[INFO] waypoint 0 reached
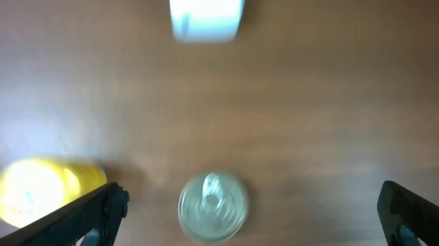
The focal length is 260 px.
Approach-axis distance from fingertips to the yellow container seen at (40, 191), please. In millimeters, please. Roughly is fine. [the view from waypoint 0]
82mm.
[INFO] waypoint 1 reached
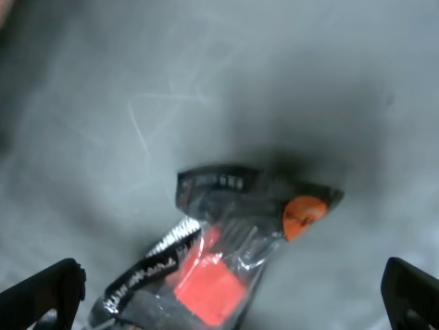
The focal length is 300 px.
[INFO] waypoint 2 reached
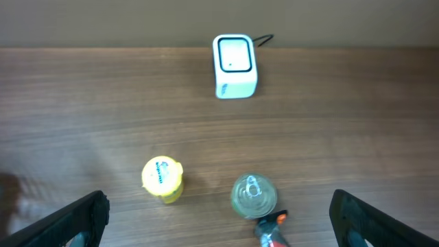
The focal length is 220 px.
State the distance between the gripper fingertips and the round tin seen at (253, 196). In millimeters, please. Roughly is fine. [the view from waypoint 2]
304mm.
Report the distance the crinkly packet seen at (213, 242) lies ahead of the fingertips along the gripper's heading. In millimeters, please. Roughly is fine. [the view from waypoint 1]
24mm.
